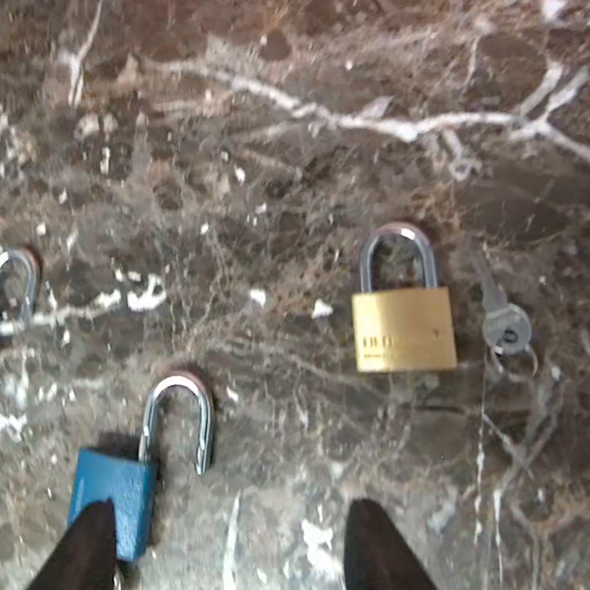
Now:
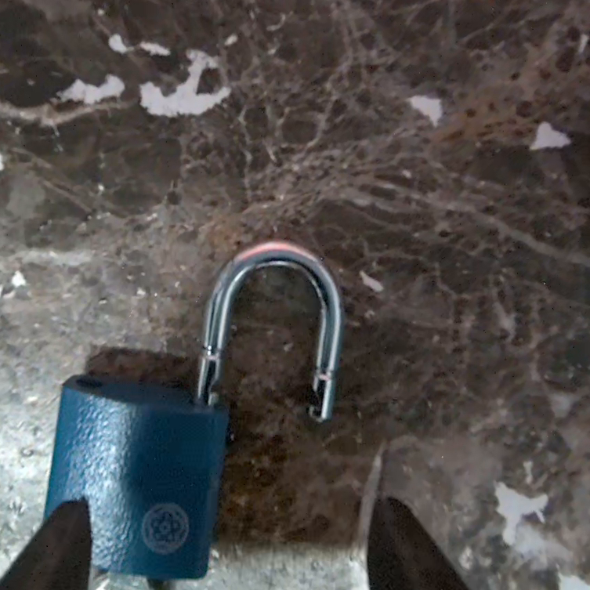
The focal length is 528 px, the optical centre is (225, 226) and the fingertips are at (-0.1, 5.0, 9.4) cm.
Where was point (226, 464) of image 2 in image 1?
[158, 498]
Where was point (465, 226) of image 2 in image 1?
[279, 361]
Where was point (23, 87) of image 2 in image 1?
[79, 299]
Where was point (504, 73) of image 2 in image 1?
[296, 275]
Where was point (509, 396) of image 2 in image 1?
[307, 463]
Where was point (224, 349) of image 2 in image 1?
[153, 431]
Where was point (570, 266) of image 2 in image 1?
[337, 383]
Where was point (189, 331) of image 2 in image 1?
[144, 423]
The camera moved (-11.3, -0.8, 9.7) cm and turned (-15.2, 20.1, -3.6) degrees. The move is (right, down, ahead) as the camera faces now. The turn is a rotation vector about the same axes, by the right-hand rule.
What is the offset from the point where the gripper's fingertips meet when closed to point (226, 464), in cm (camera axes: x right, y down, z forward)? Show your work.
In image 1: (158, 498)
Lens distortion: small
Without the rotation = (158, 498) rotated by (15.2, -20.1, 3.6) degrees = (-45, 347)
Disparity in x = -45 - 226 = -271 px
Pixels from centre = -45 - 225 = -270 px
Depth = (focal length * move right - pixels from centre * move ahead) / disparity = (528 * (-11.3) - (-270) * 9.7) / (-271) = (-5966.4 - (-2619)) / (-271) = -3347.4 / (-271) = 12.4 cm
Right of the camera ≈ 0.0 cm
Down from the camera ≈ 5.2 cm
Offset = (right, down, depth) - fingertips = (0.0, 5.2, 12.4) - (-0.1, 5.0, 9.4) = (0.1, 0.2, 3.0) cm
Would closing now pinch that exact spot? no
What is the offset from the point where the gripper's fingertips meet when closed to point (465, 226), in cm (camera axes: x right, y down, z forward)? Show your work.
In image 1: (279, 361)
Lens distortion: small
Without the rotation = (279, 361) rotated by (15.2, -20.1, 3.6) degrees = (87, 216)
Disparity in x = 87 - 465 = -378 px
Pixels from centre = 87 - 225 = -138 px
Depth = (focal length * move right - pixels from centre * move ahead) / disparity = (528 * (-11.3) - (-138) * 9.7) / (-378) = (-5966.4 - (-1338.6)) / (-378) = -4627.8 / (-378) = 12.2 cm
Right of the camera = (x - centre x) * depth / focal length = (465 - 225) * 12.2 / 528 = 5.5 cm
Down from the camera = (y - centre y) * depth / focal length = (226 - 226) * 12.2 / 528 = 0.0 cm
Offset = (right, down, depth) - fingertips = (5.5, 0.0, 12.2) - (-0.1, 5.0, 9.4) = (5.6, -5.0, 2.8) cm
Would closing now pinch that exact spot? no
